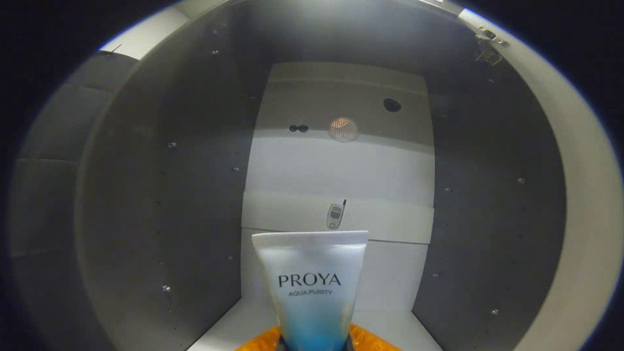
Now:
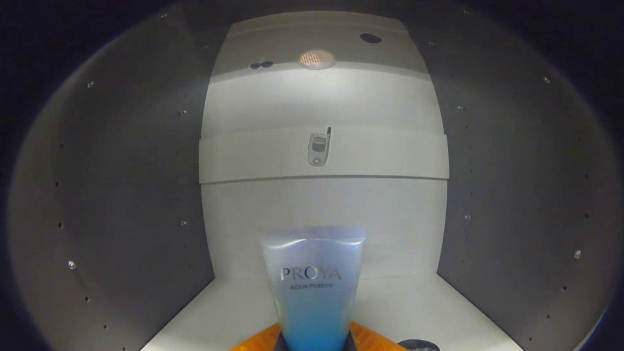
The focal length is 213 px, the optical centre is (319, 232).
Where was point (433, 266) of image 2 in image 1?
[409, 306]
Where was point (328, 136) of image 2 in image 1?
[343, 207]
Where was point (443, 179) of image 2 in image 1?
[425, 244]
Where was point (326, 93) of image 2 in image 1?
[347, 168]
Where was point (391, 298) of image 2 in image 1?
[371, 326]
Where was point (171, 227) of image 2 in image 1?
[219, 260]
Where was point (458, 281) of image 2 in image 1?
[424, 319]
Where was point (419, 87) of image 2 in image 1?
[422, 162]
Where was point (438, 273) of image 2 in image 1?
[412, 311]
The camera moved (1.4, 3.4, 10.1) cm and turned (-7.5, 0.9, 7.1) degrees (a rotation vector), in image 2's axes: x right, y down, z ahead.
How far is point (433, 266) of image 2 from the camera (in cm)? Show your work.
Match in image 1: (409, 306)
Lens distortion: too large to triangulate
Depth ≈ 28.4 cm
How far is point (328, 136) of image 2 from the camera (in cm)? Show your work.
Match in image 1: (343, 207)
Lens distortion: too large to triangulate
Depth ≈ 23.2 cm
